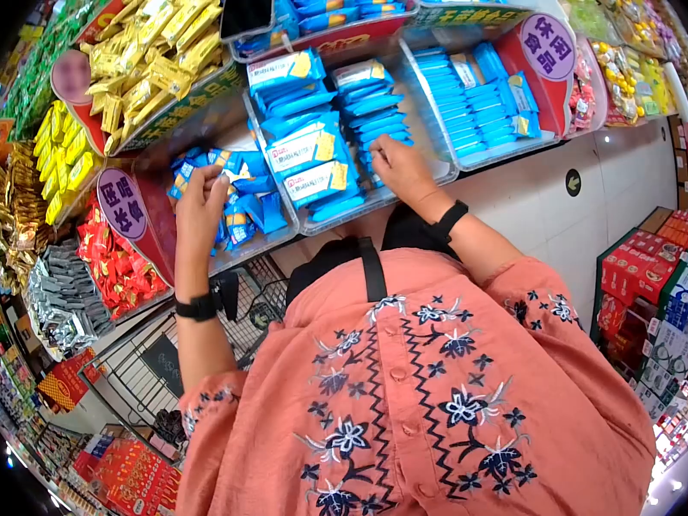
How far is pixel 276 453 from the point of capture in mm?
147

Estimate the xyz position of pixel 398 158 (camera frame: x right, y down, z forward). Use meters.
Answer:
(0.081, -0.149, 0.373)

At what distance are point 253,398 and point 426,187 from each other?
353 mm

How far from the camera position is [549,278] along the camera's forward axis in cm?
25.7

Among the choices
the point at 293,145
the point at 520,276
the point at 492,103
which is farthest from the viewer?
the point at 492,103

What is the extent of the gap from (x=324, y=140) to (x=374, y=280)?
215mm

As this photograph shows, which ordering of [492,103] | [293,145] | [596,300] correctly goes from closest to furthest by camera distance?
[293,145] < [492,103] < [596,300]

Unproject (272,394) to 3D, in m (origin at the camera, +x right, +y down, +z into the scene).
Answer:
(-0.063, 0.117, 0.200)

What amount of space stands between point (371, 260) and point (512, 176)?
131.4cm

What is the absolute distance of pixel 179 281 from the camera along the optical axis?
30.0cm

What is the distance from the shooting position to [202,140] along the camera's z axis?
504mm

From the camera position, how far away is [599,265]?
4.610 ft

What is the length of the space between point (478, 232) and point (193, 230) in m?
0.383

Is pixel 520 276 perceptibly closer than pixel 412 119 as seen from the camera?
Yes

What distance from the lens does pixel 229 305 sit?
361mm

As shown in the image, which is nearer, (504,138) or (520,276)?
(520,276)

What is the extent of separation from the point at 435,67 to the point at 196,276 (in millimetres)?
586

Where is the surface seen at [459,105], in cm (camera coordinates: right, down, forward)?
(24.1, -32.3, 45.4)

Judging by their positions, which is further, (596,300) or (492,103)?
(596,300)

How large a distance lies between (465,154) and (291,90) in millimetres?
369

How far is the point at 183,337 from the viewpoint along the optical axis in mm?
305

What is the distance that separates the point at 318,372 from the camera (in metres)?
0.219

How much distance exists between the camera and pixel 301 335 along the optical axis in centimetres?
25.7
